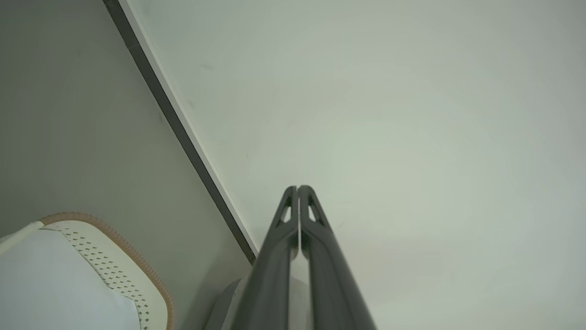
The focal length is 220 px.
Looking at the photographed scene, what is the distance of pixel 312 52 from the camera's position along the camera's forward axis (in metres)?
0.549

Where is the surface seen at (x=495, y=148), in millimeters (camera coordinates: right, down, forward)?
(566, -73, 612)

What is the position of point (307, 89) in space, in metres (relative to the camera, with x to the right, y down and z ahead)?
(0.036, -0.227, 0.594)

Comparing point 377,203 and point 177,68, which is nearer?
point 177,68

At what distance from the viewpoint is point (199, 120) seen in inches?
26.57

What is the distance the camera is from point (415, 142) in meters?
0.633

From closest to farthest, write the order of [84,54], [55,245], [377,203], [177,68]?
[55,245] → [84,54] → [177,68] → [377,203]

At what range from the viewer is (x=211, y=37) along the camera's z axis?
0.556 meters

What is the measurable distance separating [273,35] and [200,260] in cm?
68.5

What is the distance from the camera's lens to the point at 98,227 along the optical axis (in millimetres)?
316

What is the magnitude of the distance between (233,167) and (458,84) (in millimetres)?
675

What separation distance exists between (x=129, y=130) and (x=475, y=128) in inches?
35.77

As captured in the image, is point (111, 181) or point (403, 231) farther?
point (403, 231)

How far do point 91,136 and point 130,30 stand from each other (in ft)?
1.016

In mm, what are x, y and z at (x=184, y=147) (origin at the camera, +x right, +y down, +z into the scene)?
(-358, -88, 724)

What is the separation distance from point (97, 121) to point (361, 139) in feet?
2.143

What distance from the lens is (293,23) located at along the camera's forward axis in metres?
0.522

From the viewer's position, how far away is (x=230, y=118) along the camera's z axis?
0.662m

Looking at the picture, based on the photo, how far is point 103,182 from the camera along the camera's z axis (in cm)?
46.7

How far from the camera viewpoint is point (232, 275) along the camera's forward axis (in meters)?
0.853

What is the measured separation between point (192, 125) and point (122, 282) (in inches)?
17.89

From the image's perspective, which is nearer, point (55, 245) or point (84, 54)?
point (55, 245)

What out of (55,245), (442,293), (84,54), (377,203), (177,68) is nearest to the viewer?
(55,245)
